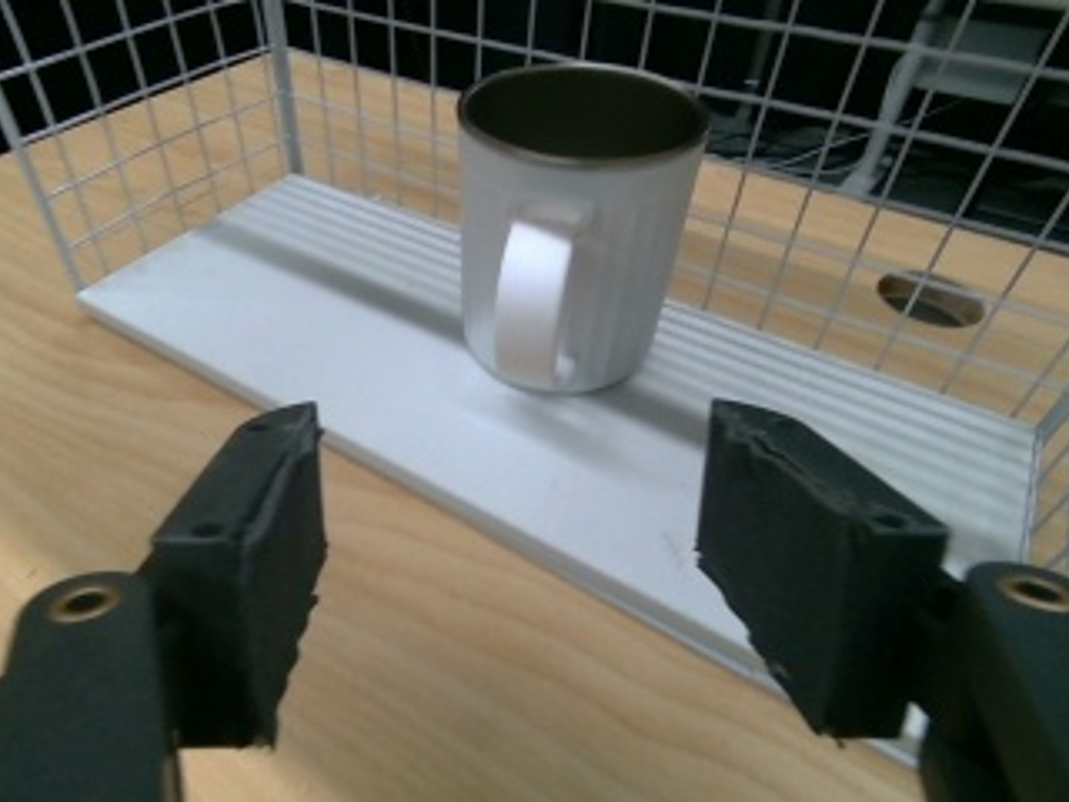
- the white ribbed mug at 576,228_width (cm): 7.7
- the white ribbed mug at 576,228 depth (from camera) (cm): 22.2
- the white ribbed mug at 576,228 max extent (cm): 12.4
